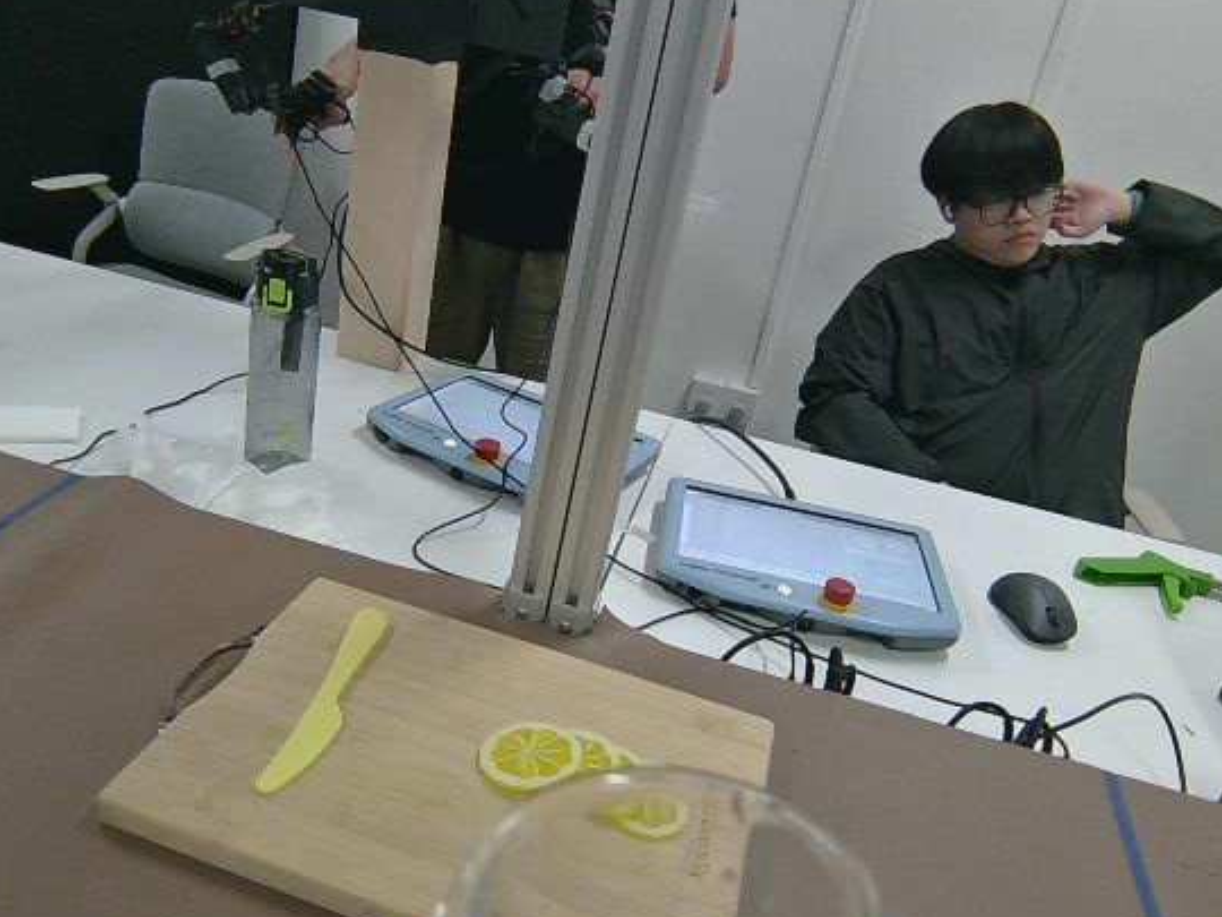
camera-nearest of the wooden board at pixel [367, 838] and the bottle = the wooden board
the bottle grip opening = 2.5 inches
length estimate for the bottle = 8.9 inches
